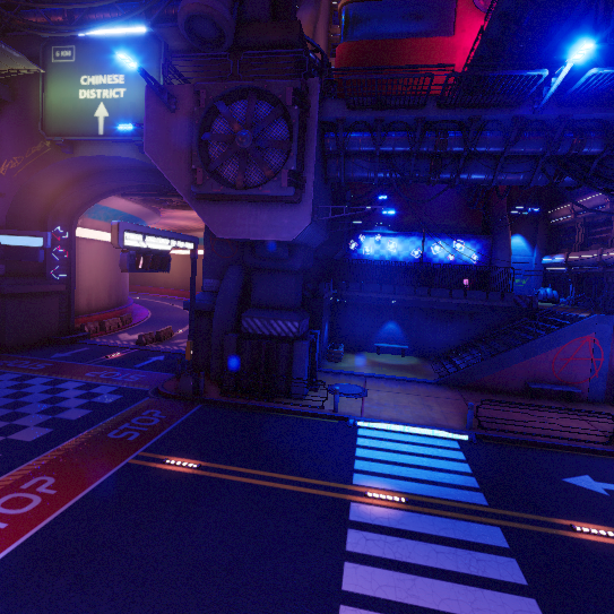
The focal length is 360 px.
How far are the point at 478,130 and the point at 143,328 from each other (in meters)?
30.6

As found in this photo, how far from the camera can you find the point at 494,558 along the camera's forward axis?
837 centimetres

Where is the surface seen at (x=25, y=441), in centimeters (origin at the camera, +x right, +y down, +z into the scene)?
(-933, 444, 1225)

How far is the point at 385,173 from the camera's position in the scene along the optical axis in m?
16.0

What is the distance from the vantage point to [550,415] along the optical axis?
16.9 metres

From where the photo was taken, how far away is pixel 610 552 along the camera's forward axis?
875 centimetres

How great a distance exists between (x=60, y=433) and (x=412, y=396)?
15.0 metres

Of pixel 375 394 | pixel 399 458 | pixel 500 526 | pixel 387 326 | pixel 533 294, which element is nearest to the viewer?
pixel 500 526

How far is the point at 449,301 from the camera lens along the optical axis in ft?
86.1

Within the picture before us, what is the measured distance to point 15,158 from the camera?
2201 cm

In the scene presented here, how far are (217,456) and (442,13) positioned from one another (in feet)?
129

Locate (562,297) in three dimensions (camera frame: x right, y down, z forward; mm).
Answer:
(24238, -912, 34062)

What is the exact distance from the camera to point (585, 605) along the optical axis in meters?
7.28

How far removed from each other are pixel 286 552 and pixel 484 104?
1524cm

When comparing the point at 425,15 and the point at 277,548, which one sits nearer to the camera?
the point at 277,548

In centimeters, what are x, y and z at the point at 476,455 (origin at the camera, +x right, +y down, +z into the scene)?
(610, 529, 1313)

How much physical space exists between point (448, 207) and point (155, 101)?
2593cm

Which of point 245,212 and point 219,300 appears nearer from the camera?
point 245,212

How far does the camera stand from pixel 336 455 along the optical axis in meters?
12.5

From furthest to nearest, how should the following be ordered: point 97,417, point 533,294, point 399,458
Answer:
1. point 533,294
2. point 97,417
3. point 399,458

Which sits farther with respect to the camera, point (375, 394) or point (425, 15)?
point (425, 15)

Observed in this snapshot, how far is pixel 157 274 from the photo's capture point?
67.3 metres

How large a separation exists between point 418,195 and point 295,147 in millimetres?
22875
